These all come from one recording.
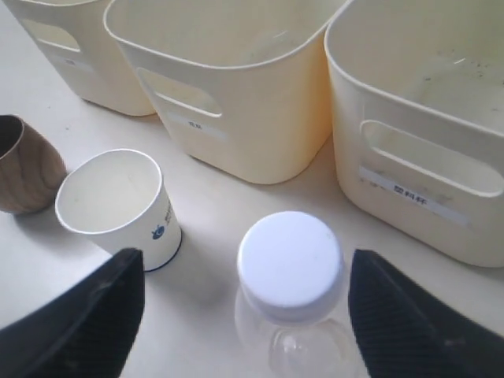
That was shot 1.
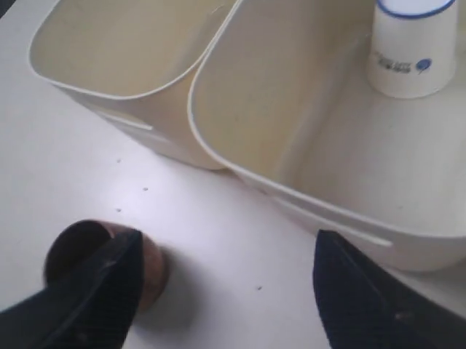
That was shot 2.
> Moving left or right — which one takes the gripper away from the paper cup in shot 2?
Left
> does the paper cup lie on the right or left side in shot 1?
Left
